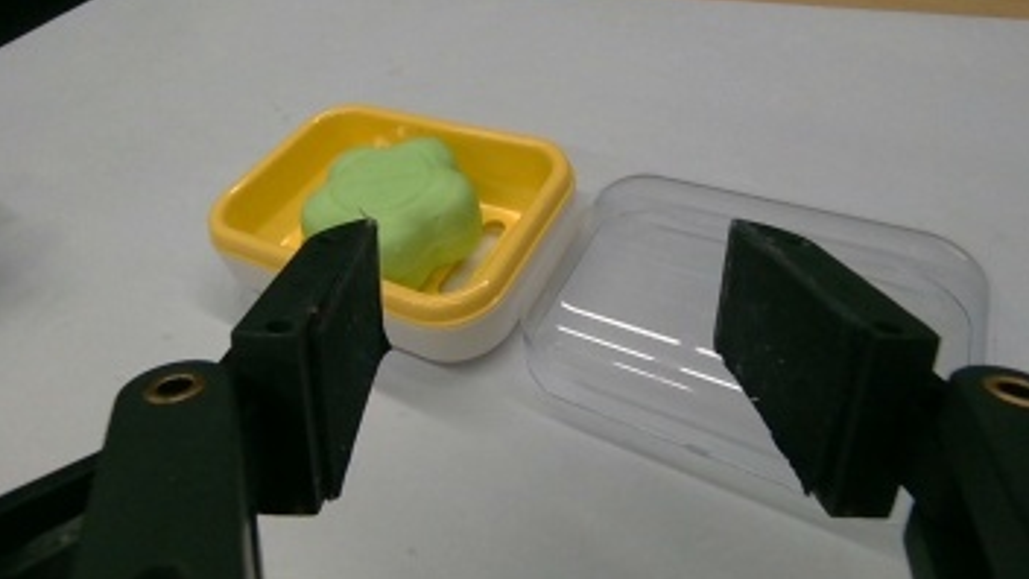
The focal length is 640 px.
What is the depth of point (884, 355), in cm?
6.9
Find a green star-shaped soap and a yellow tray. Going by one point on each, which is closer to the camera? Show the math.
Green star-shaped soap: pixel (393, 209), depth ≈ 21.7 cm
Yellow tray: pixel (279, 185), depth ≈ 27.1 cm
Depths: 21.7 < 27.1
Closer: green star-shaped soap
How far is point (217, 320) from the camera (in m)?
0.257
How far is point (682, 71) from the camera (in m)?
0.331
